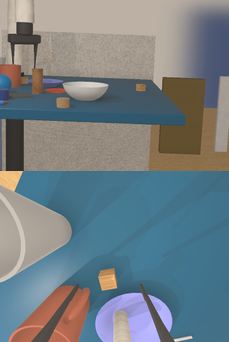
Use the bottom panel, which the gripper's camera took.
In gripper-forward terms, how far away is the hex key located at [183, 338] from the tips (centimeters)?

~3.3 centimeters

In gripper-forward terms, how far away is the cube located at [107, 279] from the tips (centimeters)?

~1.6 centimeters

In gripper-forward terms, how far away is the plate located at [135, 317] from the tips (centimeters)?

~3.4 centimeters

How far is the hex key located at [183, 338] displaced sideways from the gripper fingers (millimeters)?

Right 166 millimeters

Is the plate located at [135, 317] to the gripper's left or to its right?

Right

